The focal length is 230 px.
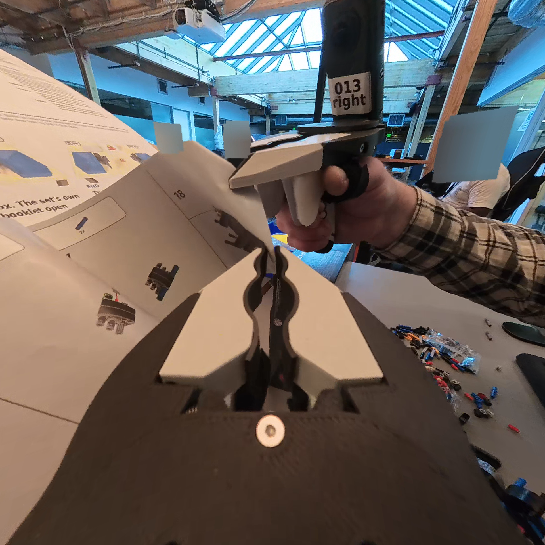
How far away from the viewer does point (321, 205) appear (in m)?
0.209

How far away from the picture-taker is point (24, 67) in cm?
27.3

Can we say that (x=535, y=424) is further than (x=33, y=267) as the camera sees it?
Yes

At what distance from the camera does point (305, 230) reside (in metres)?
0.225

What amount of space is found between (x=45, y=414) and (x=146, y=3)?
614.8 cm

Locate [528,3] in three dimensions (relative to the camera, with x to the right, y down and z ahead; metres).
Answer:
(2.859, -3.011, 2.557)

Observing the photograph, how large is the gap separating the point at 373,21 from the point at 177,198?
0.186 m

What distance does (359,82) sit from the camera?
191 mm

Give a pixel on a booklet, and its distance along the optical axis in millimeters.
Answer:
(165,236), 175 millimeters

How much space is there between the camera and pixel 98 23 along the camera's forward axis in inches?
163.44

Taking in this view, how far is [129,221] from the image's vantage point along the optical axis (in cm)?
17.0

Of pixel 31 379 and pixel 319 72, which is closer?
pixel 31 379

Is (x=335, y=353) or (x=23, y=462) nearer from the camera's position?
(x=335, y=353)

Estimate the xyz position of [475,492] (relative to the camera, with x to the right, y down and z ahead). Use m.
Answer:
(0.039, 0.042, 0.044)

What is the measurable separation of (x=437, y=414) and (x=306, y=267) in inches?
2.80

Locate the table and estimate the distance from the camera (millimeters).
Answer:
[398,297], 588 millimeters

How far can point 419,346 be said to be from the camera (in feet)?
1.428

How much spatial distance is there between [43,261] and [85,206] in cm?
7.0

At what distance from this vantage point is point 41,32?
176.21 inches
